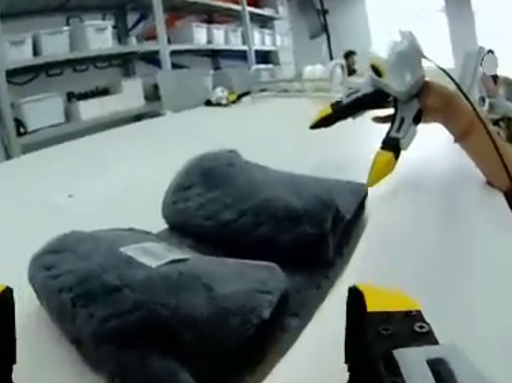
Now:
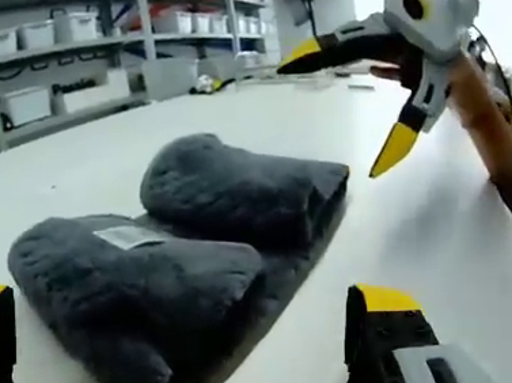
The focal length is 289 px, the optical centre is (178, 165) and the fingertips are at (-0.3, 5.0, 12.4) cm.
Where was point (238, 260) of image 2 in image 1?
[266, 280]
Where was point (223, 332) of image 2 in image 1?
[248, 348]
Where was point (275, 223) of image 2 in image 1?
[299, 242]
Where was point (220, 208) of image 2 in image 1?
[244, 225]
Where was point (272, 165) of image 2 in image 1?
[292, 182]
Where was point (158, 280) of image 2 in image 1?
[188, 299]
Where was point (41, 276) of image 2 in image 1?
[65, 291]
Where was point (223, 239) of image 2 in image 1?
[248, 257]
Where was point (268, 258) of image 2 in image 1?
[291, 277]
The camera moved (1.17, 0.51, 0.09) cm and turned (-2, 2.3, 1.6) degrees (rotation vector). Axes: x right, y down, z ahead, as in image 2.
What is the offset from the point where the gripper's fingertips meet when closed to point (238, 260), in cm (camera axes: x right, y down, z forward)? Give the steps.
Match in image 1: (266, 280)
Lens distortion: too large to triangulate
Depth ≈ 16.0 cm
Right of the camera ≈ 3.5 cm
Down from the camera ≈ 5.6 cm
Offset = (right, down, depth) - fingertips = (3.5, 5.6, 16.0) - (-0.3, 5.0, 12.4) = (3.8, 0.6, 3.6) cm
Would the fingertips close on that exact spot? no
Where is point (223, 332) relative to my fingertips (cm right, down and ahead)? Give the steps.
Match in image 1: (248, 348)
Lens distortion: too large to triangulate
Depth ≈ 13.0 cm
Right of the camera ≈ 2.3 cm
Down from the camera ≈ 8.6 cm
Offset = (right, down, depth) - fingertips = (2.3, 8.6, 13.0) - (-0.3, 5.0, 12.4) = (2.6, 3.6, 0.6) cm
Would the fingertips close on that exact spot? no
